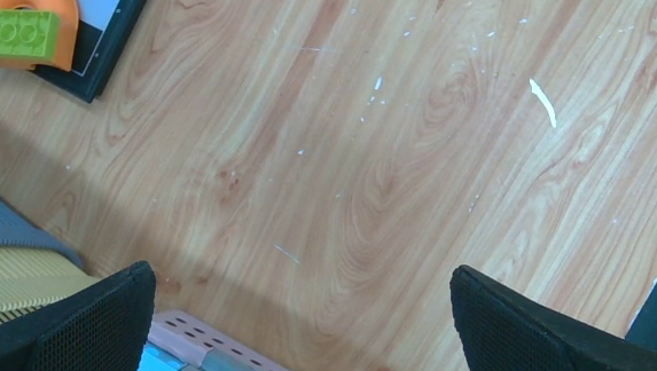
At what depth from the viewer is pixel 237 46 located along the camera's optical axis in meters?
0.36

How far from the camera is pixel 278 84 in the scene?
35.3 cm

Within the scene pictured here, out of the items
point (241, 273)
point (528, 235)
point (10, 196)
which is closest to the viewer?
point (528, 235)

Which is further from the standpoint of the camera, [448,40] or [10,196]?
[10,196]

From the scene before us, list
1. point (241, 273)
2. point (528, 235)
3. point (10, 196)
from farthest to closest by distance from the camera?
1. point (10, 196)
2. point (241, 273)
3. point (528, 235)

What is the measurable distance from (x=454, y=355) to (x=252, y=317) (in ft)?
0.45

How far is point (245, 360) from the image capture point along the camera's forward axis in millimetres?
309

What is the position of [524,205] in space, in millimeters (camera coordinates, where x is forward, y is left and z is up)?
(323, -125, -13)

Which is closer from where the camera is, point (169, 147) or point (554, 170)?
point (554, 170)

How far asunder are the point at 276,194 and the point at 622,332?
0.777ft

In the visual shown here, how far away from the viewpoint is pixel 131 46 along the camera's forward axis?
14.66 inches

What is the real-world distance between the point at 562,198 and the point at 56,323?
0.999 ft

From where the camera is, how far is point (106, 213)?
36.5 cm

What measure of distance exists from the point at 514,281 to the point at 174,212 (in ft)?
0.78

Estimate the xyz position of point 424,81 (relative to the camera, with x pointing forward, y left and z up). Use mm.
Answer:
(338, -64, 69)

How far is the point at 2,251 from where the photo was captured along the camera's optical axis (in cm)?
25.3

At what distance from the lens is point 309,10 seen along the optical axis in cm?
35.4

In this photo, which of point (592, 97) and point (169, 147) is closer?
point (592, 97)

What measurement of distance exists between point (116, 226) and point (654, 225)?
36.3cm

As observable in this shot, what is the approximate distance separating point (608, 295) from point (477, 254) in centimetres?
8.2

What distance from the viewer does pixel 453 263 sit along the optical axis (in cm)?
32.6

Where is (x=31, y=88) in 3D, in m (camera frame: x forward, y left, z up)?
(0.383, 0.236, 0.077)

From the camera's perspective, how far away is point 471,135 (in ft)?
1.09
